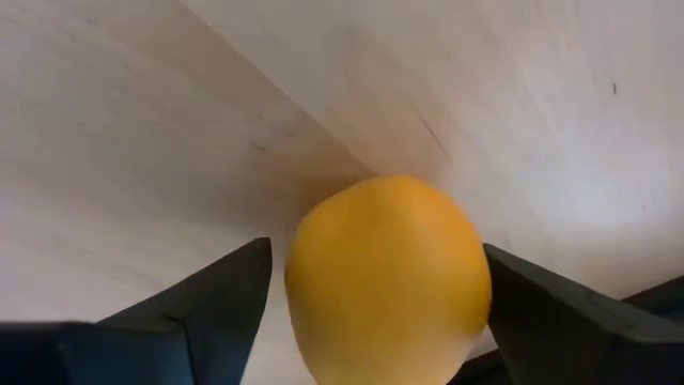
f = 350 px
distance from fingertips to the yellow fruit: 31 mm.
